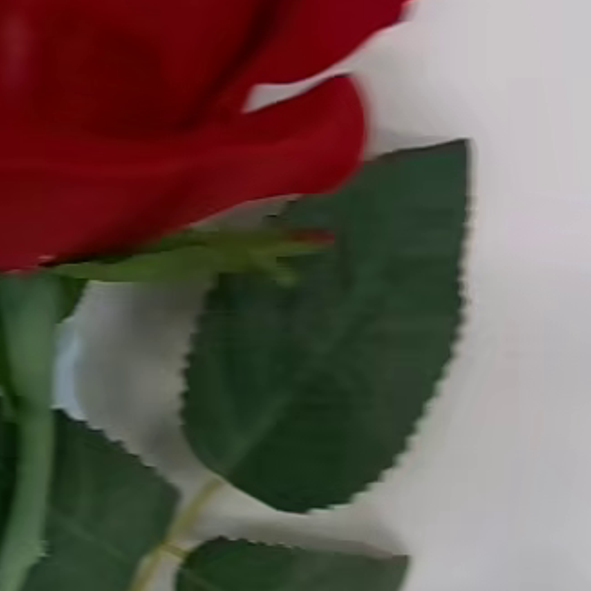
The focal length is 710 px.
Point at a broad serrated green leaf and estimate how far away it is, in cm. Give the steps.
Pixel: (324, 387)
Edges: (244, 489), (425, 149)
Apparent size = sqrt((425 - 244)^2 + (489 - 149)^2) = 385 px
True size ≈ 6.6 cm
Distance from the camera = focal length * true size / apparent size = 710 * 6.6 / 385 = 12.2 cm
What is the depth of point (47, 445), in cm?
9.9
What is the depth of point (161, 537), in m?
0.126
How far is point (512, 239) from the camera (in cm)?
13.4
